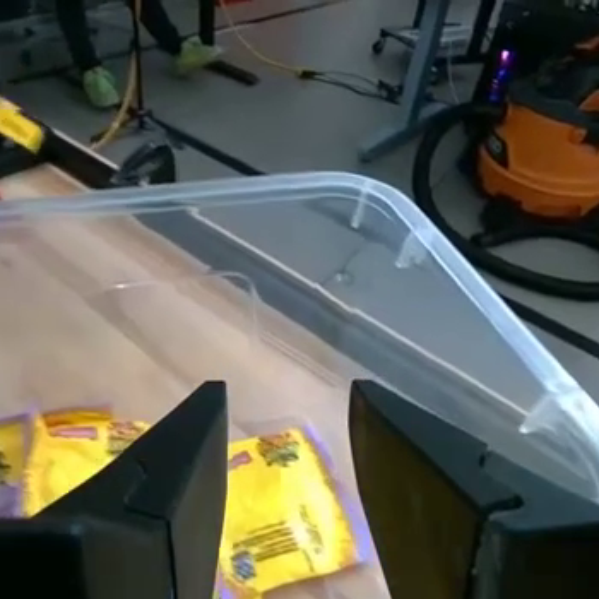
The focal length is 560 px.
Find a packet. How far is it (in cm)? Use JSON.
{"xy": [288, 533], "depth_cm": 26.9}
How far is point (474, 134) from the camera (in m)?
2.19
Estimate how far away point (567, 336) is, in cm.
164.1
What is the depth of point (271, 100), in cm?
282.6
